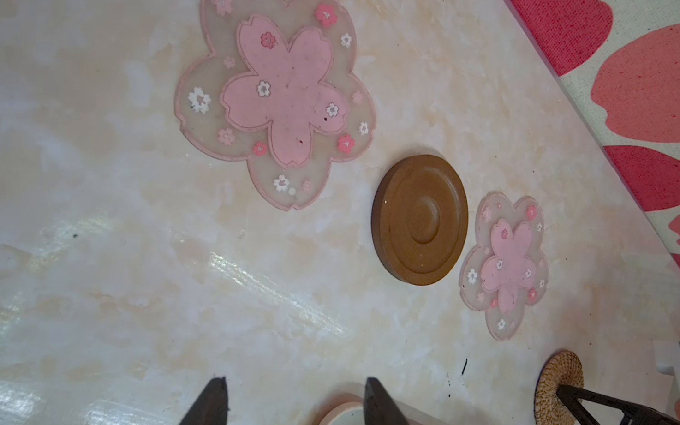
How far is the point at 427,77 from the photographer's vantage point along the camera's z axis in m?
0.304

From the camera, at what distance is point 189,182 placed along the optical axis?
188mm

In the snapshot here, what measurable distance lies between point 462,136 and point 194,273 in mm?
280

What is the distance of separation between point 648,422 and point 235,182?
45.9 cm

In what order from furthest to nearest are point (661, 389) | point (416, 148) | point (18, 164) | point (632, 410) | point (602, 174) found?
point (661, 389) > point (602, 174) > point (632, 410) > point (416, 148) > point (18, 164)

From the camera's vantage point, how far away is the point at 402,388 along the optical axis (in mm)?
296

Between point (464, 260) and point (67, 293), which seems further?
point (464, 260)

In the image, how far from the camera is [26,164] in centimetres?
14.1

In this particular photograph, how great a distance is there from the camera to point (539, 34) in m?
0.428

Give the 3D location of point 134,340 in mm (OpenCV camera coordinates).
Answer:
(-126, 74, 172)

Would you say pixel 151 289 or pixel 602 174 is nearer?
pixel 151 289

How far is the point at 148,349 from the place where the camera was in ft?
0.579

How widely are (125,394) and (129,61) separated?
0.188 m

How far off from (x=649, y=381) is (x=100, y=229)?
83.5cm

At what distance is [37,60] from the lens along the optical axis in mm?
143

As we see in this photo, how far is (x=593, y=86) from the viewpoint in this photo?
0.464 meters

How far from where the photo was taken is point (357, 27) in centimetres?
25.8

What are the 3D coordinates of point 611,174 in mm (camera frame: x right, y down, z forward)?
(384, -51, 511)

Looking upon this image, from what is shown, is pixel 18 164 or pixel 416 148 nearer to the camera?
pixel 18 164

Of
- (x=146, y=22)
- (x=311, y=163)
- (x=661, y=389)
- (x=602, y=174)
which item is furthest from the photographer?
(x=661, y=389)

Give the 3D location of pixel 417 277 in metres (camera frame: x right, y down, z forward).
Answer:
(0.066, 0.054, 0.288)

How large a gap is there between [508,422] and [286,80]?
1.400 ft

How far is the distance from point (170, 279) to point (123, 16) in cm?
15.0
